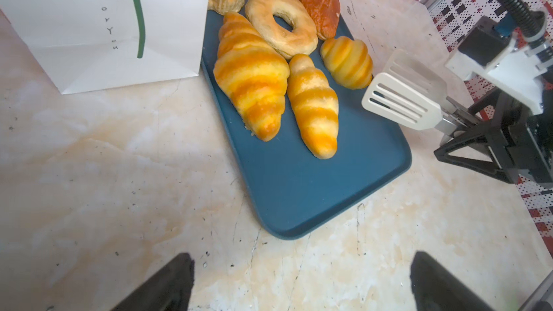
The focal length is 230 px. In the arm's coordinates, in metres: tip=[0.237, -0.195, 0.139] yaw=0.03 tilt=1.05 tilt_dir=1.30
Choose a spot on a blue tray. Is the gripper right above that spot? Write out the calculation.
Blue tray: at (302, 188)
Going straight down, the gripper lands at: (230, 271)
Offset right in the picture ≈ 0.067 m
Offset up in the picture ≈ 0.077 m
Picture right, in the arm's axes = (cos(yaw), sin(yaw)) = (cos(0.03), sin(0.03)) = (1.000, 0.030)
Picture up, in the arm's axes = (-sin(yaw), cos(yaw)) = (-0.030, 1.000)
Move = offset right * picture right + offset up * picture up = 0.067 * (1.000, 0.030) + 0.077 * (-0.030, 1.000) = (0.065, 0.079) m
New position = tip + move = (0.237, -0.195) + (0.065, 0.079) = (0.302, -0.116) m
Length of the move = sqrt(0.065^2 + 0.079^2) = 0.102 m
Lined up (within 0.02 m)? 0.102 >= 0.02, so no
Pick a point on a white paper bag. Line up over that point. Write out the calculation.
White paper bag: at (102, 4)
Going straight down, the gripper lands at: (230, 271)
Offset right in the picture ≈ -0.119 m
Offset up in the picture ≈ 0.134 m
Picture right, in the arm's axes = (cos(yaw), sin(yaw)) = (cos(0.03), sin(0.03)) = (1.000, 0.030)
Picture up, in the arm's axes = (-sin(yaw), cos(yaw)) = (-0.030, 1.000)
Move = offset right * picture right + offset up * picture up = -0.119 * (1.000, 0.030) + 0.134 * (-0.030, 1.000) = (-0.123, 0.130) m
New position = tip + move = (0.237, -0.195) + (-0.123, 0.130) = (0.114, -0.065) m
Length of the move = sqrt((-0.123)^2 + 0.130^2) = 0.179 m
Lined up already (within 0.02 m)? 0.179 >= 0.02, so no
